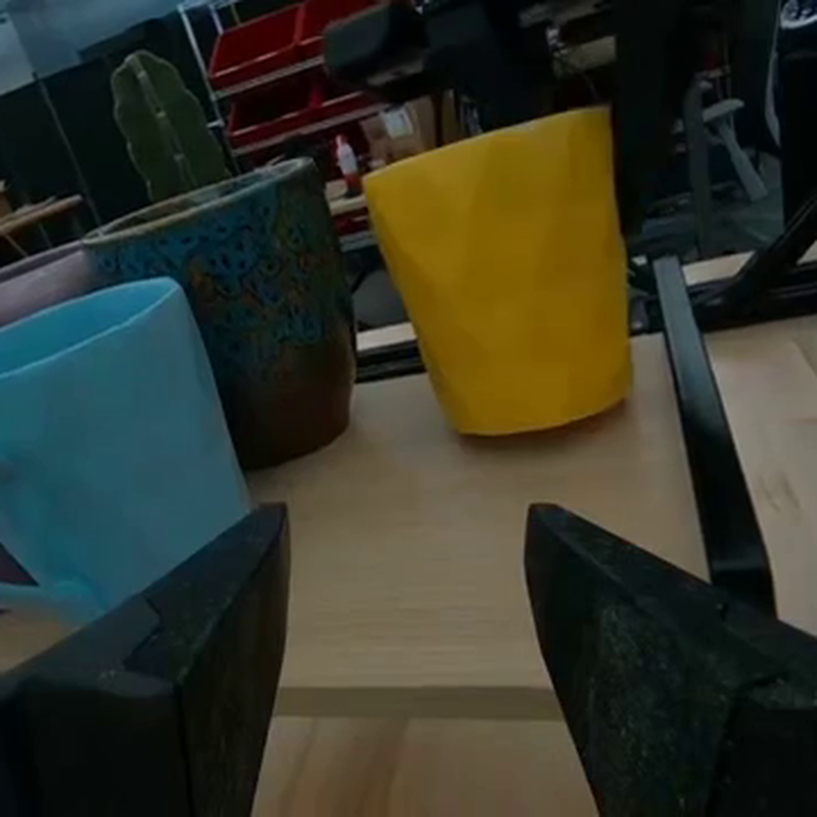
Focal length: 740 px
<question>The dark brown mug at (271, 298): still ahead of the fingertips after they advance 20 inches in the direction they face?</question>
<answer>no</answer>
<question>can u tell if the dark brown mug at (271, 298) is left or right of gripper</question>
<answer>Left, as far as I can tell.</answer>
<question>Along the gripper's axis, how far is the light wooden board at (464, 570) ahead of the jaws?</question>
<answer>Still 0.088 meters.</answer>
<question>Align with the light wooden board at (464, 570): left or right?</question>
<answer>That's right.</answer>
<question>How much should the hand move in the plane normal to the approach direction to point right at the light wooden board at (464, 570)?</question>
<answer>You'd move 0.021 meters to the right and 0.059 meters down.</answer>
